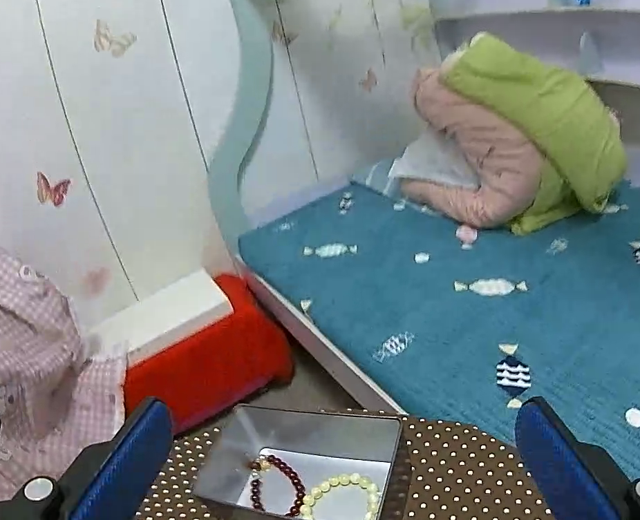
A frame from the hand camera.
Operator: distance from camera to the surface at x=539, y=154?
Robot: 1015 mm.
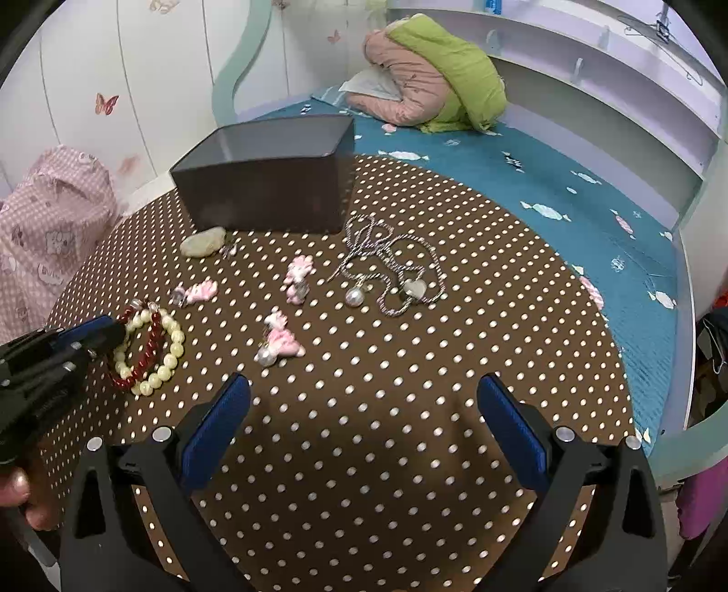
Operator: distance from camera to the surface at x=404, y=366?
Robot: 153 mm.
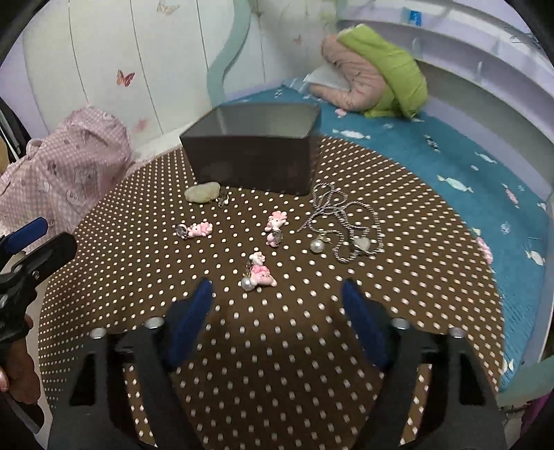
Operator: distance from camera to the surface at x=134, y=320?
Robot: 147 mm.
